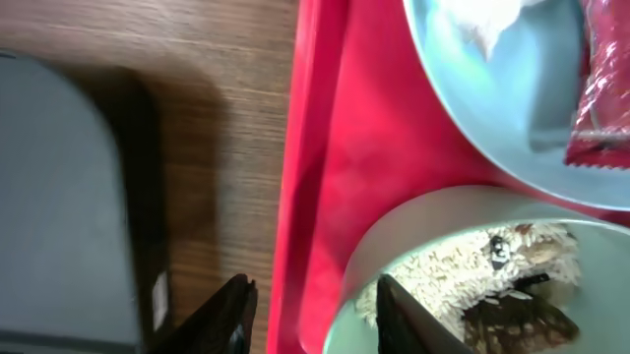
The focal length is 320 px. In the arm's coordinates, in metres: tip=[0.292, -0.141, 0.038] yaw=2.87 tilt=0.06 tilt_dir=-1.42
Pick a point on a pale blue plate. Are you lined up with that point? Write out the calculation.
Pale blue plate: pixel (508, 96)
Where the gripper would land: (316, 214)
Gap right in the image ≈ 0.068 m
Gap up in the image ≈ 0.051 m
Image right, in the arm's axes = (cos(yaw), sin(yaw)) = (cos(2.87), sin(2.87)) = (-0.963, 0.268)
Image up, in the arm's axes = (-sin(yaw), cos(yaw)) = (-0.268, -0.963)
Move = gap right · image right + gap up · image up = 0.068 · (-0.963, 0.268) + 0.051 · (-0.268, -0.963) = (-0.079, -0.031) m
Target = tip + move = (0.292, -0.141) + (-0.079, -0.031) = (0.213, -0.172) m
Length of the move = √((-0.079)² + (-0.031)²) = 0.085 m
Lined up (within 0.02 m)? 0.085 ≥ 0.02, so no
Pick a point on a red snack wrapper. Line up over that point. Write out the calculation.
Red snack wrapper: pixel (598, 148)
Where the gripper would land: (316, 214)
Gap right in the image ≈ 0.098 m
Gap up in the image ≈ 0.036 m
Image right, in the arm's axes = (cos(yaw), sin(yaw)) = (cos(2.87), sin(2.87)) = (-0.963, 0.268)
Image up, in the arm's axes = (-sin(yaw), cos(yaw)) = (-0.268, -0.963)
Move = gap right · image right + gap up · image up = 0.098 · (-0.963, 0.268) + 0.036 · (-0.268, -0.963) = (-0.104, -0.008) m
Target = tip + move = (0.292, -0.141) + (-0.104, -0.008) = (0.188, -0.149) m
Length of the move = √((-0.104)² + (-0.008)²) = 0.104 m
Lined up before moving (within 0.02 m)? 0.104 ≥ 0.02, so no
